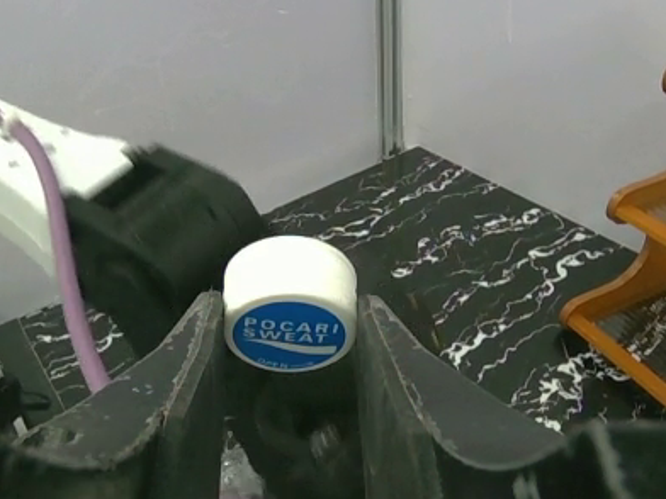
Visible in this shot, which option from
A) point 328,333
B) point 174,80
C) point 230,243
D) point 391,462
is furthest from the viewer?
point 174,80

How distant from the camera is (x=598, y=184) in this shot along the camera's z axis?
904mm

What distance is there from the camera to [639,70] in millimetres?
783

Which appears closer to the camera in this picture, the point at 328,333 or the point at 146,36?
the point at 328,333

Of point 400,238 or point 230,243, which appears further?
point 400,238

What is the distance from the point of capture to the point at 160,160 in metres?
0.313

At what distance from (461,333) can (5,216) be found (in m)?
0.579

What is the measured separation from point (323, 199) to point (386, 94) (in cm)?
23.6

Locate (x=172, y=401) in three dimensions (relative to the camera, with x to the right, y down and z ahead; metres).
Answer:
(-0.021, 0.020, 0.087)

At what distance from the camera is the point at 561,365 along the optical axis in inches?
29.28

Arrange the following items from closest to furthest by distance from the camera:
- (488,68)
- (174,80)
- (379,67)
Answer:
(174,80) → (488,68) → (379,67)

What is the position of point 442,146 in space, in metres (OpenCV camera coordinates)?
(0.184, -0.175, 1.130)

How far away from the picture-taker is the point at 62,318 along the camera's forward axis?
2.794ft

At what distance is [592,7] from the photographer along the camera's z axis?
0.795 meters

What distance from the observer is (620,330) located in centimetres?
78.2

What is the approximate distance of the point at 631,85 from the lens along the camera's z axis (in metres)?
0.800

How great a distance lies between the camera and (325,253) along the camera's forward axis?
0.141 meters

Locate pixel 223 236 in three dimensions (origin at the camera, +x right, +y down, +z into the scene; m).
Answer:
(-0.049, -0.006, 0.293)

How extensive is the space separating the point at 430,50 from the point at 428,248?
0.336 meters

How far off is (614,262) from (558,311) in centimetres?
13.4

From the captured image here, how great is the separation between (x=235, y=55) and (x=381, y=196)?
310 mm

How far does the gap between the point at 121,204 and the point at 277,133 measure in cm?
77.5

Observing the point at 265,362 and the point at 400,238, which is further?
the point at 400,238
